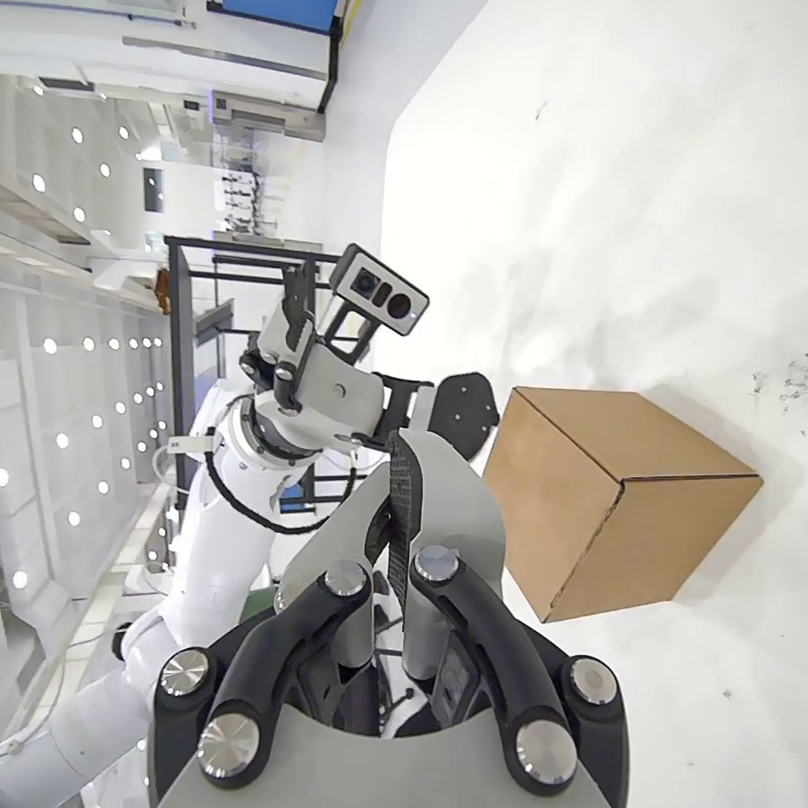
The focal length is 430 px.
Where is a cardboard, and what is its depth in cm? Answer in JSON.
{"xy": [613, 496], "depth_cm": 15.2}
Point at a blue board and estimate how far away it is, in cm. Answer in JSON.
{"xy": [311, 12], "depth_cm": 274.3}
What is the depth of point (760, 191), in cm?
16.6
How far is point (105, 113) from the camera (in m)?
4.16
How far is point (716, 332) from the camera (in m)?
0.19
